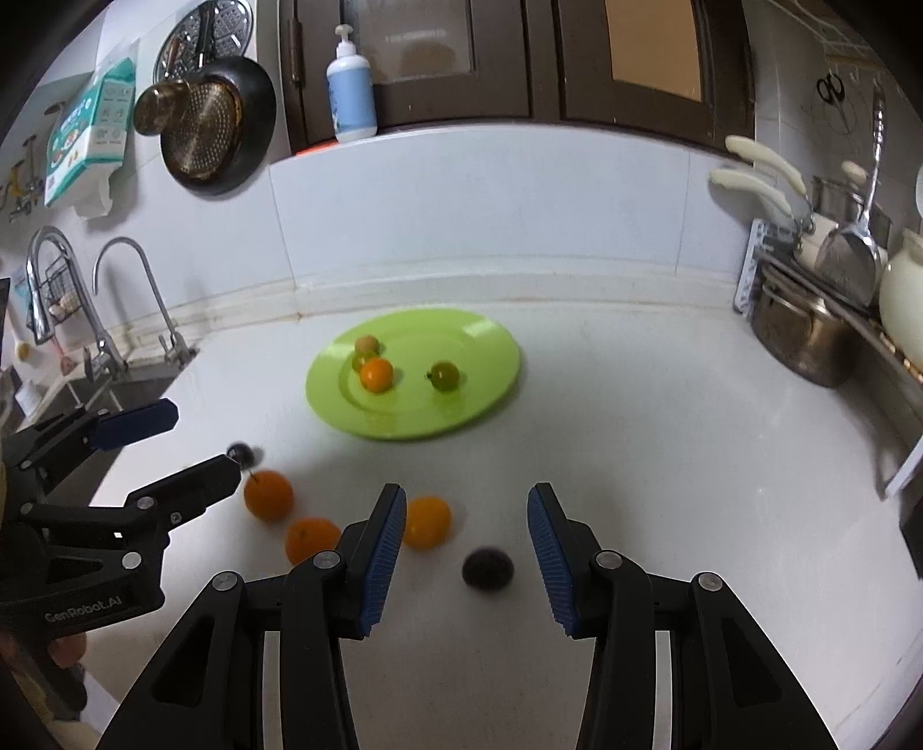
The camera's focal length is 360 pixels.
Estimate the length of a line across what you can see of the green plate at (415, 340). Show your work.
Physical size ≈ 21.2 cm
Edges: (307, 395), (518, 353)
Apparent size = √((518 - 307)² + (395 - 353)²) = 215 px
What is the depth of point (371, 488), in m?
0.257
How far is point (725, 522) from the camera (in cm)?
20.3
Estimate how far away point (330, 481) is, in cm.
26.3
